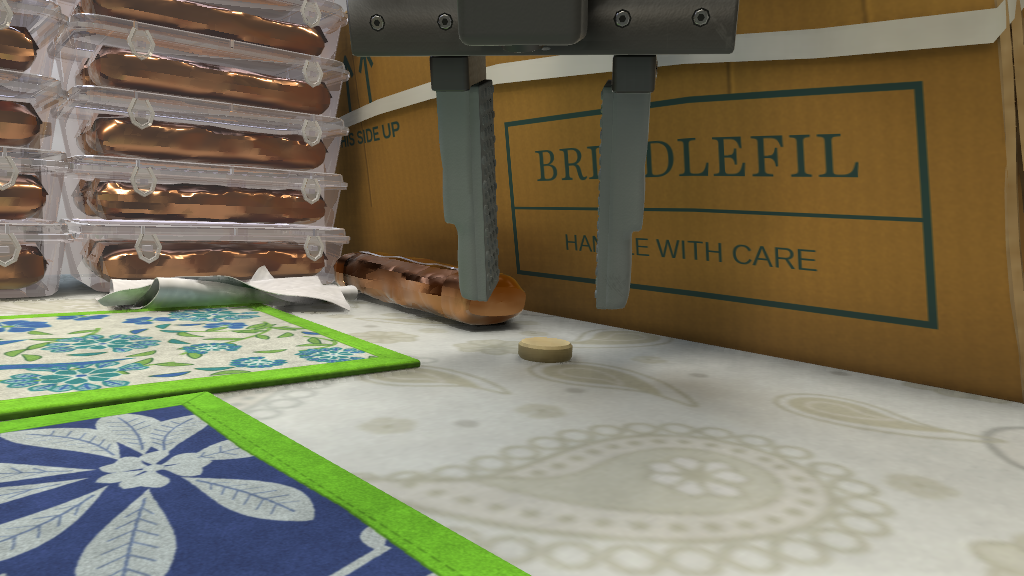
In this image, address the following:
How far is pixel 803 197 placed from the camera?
0.820 feet

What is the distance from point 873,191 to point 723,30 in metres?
0.094

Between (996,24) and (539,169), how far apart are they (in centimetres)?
19.6

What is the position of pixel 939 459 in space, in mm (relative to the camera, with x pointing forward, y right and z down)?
(157, 100, 40)

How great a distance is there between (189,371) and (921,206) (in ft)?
0.782

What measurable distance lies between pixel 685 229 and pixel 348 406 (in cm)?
17.1

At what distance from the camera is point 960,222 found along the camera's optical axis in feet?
0.708

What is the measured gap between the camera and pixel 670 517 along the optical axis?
120 mm

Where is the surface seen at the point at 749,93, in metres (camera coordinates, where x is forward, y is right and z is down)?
(0.255, 0.090, -0.074)

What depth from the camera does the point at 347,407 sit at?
179 mm

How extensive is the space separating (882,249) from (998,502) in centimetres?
12.0

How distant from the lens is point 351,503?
114 mm

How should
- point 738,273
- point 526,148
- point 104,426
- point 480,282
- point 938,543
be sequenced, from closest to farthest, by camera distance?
point 938,543, point 104,426, point 480,282, point 738,273, point 526,148

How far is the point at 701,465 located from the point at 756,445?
2.3cm

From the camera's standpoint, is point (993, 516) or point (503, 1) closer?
point (993, 516)

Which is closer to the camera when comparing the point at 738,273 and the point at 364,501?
the point at 364,501

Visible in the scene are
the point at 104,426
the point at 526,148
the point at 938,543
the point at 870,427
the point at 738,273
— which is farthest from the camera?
the point at 526,148

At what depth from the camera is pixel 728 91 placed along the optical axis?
261mm

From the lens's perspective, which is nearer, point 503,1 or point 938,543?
point 938,543

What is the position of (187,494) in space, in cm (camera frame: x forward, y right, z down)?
(11.5, -5.5, 3.5)

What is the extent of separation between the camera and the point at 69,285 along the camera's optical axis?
0.409 meters

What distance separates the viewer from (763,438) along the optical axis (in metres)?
0.167

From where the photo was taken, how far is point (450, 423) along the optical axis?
169mm
